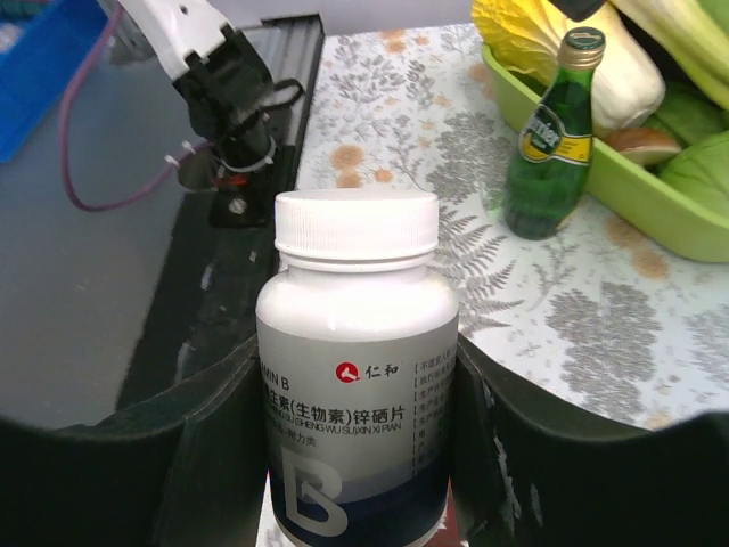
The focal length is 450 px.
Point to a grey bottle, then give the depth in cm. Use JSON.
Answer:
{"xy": [357, 376], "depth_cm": 9.2}

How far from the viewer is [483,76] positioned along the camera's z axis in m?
0.56

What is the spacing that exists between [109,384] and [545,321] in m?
0.40

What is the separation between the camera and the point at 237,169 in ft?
1.67

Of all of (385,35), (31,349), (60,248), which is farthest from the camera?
(385,35)

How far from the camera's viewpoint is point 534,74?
454 mm

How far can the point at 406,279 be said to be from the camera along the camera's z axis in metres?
0.10

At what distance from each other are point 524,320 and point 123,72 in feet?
2.30

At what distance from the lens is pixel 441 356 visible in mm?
101

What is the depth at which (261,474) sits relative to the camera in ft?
0.38

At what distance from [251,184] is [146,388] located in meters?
0.24

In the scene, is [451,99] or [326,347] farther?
[451,99]

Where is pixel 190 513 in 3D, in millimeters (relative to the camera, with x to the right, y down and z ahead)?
(-28, 38, 72)

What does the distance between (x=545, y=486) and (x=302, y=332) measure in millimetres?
53

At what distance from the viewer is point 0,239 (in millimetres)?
534

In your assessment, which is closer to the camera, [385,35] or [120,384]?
[120,384]

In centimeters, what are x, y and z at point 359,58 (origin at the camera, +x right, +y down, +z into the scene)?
(-0.8, -30.8, 62.4)

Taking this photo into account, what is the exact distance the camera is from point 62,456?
4.5 cm
